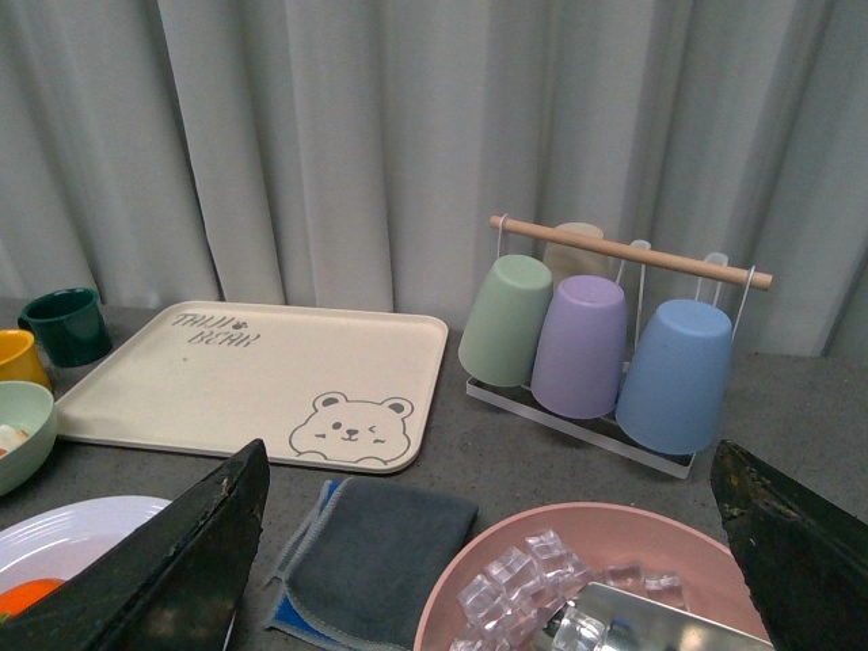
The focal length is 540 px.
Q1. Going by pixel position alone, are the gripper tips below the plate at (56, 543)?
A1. no

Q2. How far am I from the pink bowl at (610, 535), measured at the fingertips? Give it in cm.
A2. 26.5cm

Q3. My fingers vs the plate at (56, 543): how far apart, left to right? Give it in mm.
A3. 287mm left

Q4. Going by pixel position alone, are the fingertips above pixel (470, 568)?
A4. yes

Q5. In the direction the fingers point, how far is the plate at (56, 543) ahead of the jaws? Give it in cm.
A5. 18.6cm

